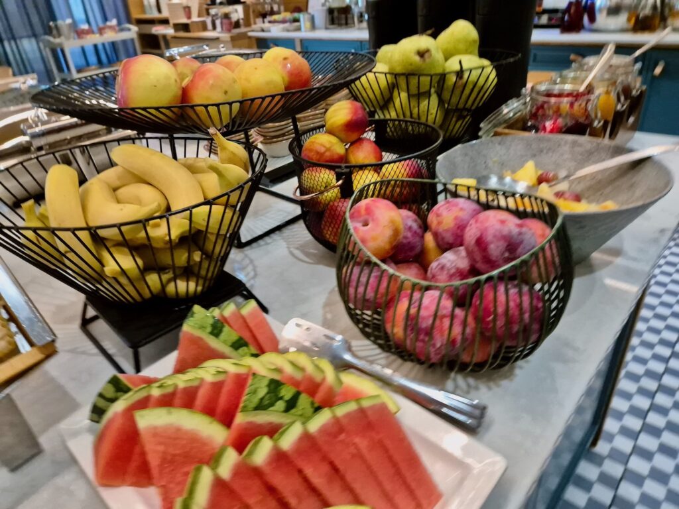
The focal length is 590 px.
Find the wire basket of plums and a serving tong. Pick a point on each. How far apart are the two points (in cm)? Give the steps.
Wire basket of plums: pixel (453, 273), depth ≈ 54.0 cm
Serving tong: pixel (398, 384), depth ≈ 52.0 cm
Gap in the image plane ≈ 11.0 cm
Depth gap = 54.0 − 52.0 = 2.0 cm
Total distance = √(gap in the image plane² + depth gap²) = √(11.0² + 2.0²) = 11.2 cm
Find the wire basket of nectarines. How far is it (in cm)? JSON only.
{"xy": [205, 91], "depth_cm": 63.4}
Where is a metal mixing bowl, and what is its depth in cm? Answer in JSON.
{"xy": [568, 161], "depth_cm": 78.3}
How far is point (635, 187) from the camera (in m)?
0.707
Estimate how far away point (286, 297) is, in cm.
68.9
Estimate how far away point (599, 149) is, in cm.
75.7
